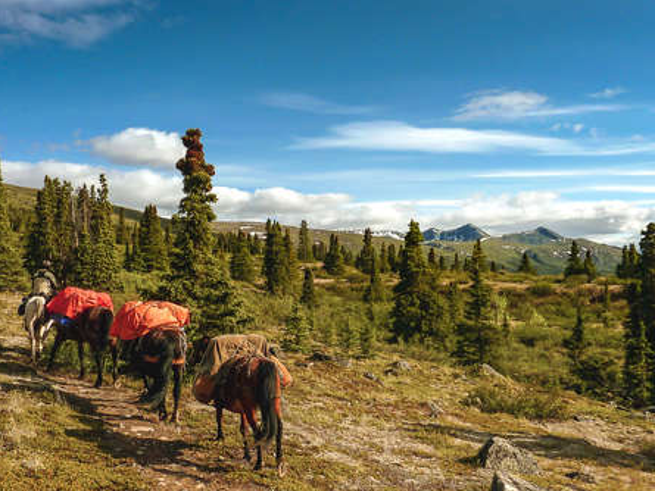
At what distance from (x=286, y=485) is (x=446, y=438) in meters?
7.27

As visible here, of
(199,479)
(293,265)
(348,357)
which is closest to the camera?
(199,479)

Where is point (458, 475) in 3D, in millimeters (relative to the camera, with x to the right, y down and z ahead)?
(3089, 5404, 10152)

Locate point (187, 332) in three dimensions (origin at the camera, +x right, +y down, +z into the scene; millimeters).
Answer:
(-4706, 2962, 14858)

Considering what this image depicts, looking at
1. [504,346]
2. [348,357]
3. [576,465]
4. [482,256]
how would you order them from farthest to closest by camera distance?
[482,256]
[504,346]
[348,357]
[576,465]

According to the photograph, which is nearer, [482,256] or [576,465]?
[576,465]

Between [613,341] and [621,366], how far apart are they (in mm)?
13835

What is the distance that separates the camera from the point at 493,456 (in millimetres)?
11039

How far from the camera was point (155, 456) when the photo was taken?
28.4ft

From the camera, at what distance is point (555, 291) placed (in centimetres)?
6680

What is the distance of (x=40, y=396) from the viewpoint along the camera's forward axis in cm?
999

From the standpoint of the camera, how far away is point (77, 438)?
862 centimetres

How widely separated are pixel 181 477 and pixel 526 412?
16.2m

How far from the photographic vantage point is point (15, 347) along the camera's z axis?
14.5 m

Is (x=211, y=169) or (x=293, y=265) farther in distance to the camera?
(x=293, y=265)

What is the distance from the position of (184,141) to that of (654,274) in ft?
127

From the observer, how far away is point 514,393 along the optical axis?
22.0m

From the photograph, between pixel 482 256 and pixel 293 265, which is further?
pixel 293 265

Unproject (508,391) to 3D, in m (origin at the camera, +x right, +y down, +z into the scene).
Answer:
(9.19, 7.41, 21.68)

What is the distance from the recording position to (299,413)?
44.1 ft

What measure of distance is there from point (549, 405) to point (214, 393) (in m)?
16.7

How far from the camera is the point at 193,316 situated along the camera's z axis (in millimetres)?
15146

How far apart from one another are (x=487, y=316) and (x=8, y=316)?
89.6 ft
